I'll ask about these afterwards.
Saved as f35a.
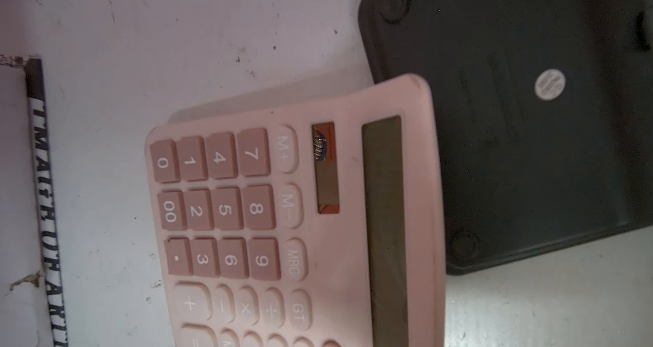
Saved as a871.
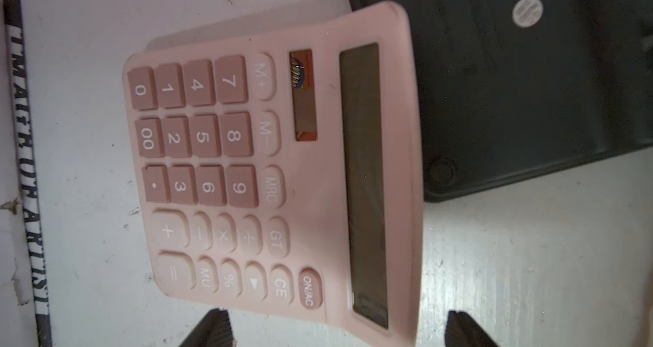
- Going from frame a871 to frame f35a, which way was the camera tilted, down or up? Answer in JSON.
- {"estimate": "up"}
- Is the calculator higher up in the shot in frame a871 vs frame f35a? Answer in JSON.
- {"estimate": "yes"}
